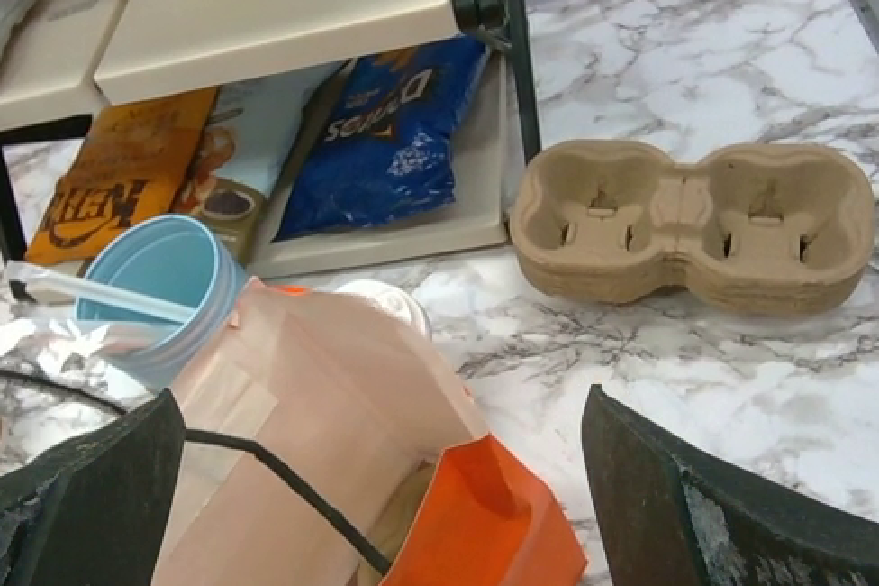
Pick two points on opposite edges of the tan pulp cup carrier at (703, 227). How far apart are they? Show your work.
True span ≈ 21.4 cm
Opposite edges: (512, 223), (874, 232)
Apparent span = √((874 − 512)² + (232 − 223)²) = 362 px
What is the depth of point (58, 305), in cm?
68.8
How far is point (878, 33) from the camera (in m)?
0.579
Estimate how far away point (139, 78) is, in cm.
43.5
